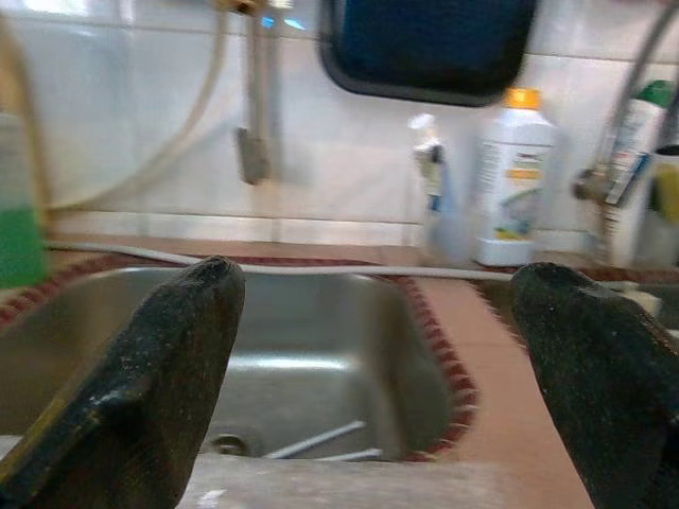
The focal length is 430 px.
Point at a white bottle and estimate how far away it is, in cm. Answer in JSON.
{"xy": [517, 143], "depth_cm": 52.2}
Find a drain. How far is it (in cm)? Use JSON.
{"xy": [225, 444], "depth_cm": 46.9}
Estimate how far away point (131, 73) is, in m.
0.55
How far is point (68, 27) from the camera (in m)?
0.53
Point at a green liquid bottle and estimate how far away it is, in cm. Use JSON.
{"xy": [22, 257], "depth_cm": 43.8}
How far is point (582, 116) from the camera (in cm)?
58.7
